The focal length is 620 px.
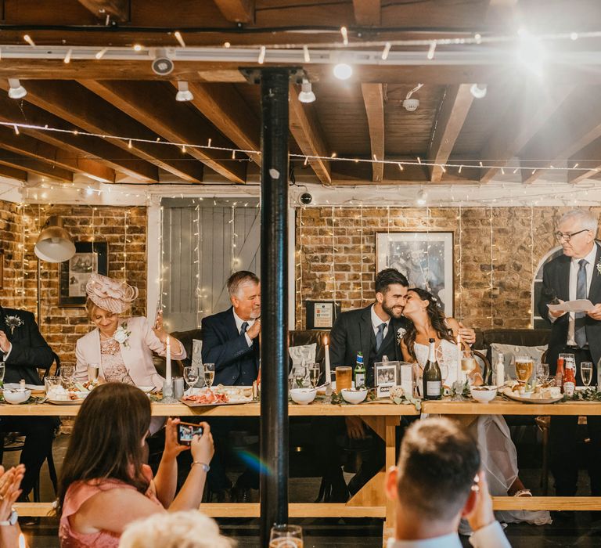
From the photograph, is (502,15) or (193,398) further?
(193,398)

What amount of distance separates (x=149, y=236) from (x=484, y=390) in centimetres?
445

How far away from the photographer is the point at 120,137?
447 cm

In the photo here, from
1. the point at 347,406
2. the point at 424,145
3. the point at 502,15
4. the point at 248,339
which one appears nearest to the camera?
the point at 502,15

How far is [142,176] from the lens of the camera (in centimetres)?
636

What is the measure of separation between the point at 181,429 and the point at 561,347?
303 cm

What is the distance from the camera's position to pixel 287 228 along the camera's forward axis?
9.43ft

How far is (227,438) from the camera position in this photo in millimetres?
4109

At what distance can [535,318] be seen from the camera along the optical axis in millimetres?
6629

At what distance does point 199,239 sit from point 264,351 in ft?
13.7

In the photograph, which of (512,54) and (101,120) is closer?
(512,54)

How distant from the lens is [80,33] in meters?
2.79

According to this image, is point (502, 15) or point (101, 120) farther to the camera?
point (101, 120)

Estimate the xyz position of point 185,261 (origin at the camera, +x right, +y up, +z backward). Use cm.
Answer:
(-126, 14, -681)

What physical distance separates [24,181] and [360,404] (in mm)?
4999

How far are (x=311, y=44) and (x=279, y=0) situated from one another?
0.83 feet

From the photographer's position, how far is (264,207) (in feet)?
9.37

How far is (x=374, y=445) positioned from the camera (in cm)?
411

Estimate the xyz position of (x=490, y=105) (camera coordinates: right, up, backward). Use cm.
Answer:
(135, 120, -443)

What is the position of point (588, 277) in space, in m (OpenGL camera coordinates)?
(2.07, -0.03, -4.46)

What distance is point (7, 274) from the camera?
6.51m

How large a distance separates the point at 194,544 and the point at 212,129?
461 centimetres

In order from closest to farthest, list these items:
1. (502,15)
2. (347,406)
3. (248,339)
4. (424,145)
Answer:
(502,15) < (347,406) < (248,339) < (424,145)
